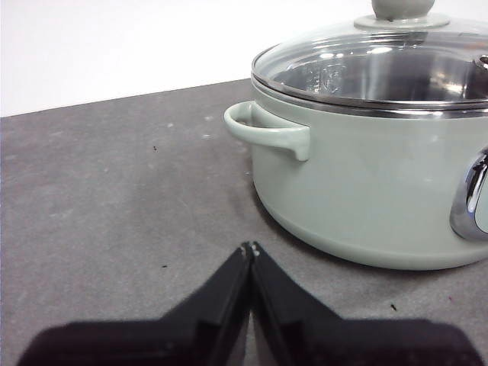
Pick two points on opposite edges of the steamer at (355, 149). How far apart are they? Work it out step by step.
Actual size ≈ 18.8 cm
Endpoints: (355, 19), (355, 262)
Size in the image = 262 − 19 = 243 px
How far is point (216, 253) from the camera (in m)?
0.30
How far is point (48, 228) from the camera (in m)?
0.36
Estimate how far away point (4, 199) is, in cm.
41.5
